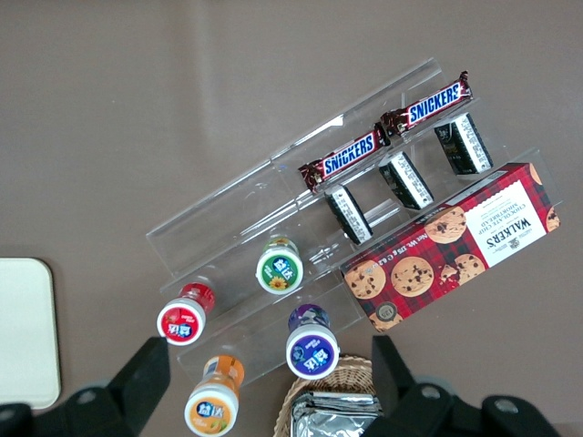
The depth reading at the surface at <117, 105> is 56.2 centimetres.
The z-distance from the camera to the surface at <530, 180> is 41.1 centimetres.
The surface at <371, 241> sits 49.4 centimetres from the camera.
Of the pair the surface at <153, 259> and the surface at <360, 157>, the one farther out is the surface at <153, 259>.
